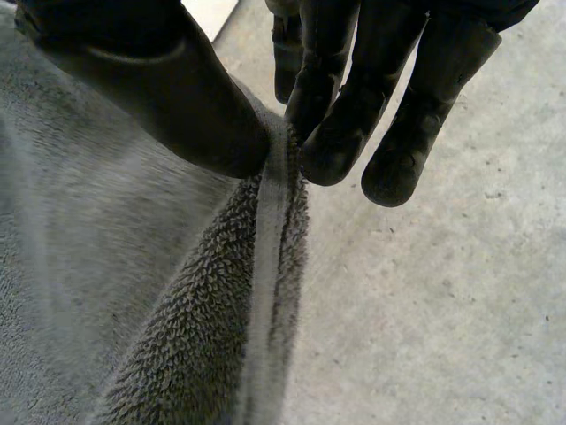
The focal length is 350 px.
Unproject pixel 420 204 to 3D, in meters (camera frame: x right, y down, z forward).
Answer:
(0.255, -0.010, 0.630)

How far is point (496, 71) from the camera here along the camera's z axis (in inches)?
24.14

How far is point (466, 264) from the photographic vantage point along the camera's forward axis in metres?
0.583

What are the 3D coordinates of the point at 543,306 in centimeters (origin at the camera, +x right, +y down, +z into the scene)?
(40.5, 14.9, 52.9)

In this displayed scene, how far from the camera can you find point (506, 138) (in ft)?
1.934

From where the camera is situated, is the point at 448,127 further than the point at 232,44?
No

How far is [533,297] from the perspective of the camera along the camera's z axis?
0.537m

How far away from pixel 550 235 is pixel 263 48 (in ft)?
2.311

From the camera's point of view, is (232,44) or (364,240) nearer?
(364,240)

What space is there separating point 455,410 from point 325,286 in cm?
28.8

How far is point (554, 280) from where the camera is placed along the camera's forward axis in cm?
53.0

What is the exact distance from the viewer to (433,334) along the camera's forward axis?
23.03 inches

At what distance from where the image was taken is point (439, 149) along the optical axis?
0.632 m

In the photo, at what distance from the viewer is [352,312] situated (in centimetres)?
64.7

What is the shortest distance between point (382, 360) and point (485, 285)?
21.5cm

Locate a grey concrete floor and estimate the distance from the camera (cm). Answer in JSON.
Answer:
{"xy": [460, 293], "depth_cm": 57.9}

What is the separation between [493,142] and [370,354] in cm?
42.7
